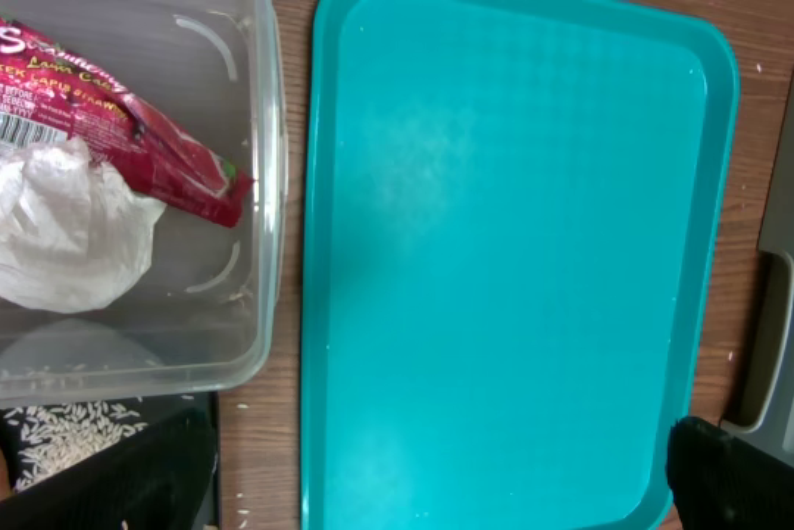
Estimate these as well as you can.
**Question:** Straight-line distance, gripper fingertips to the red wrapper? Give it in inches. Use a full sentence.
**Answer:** The straight-line distance between the gripper tips and the red wrapper is 10.1 inches.

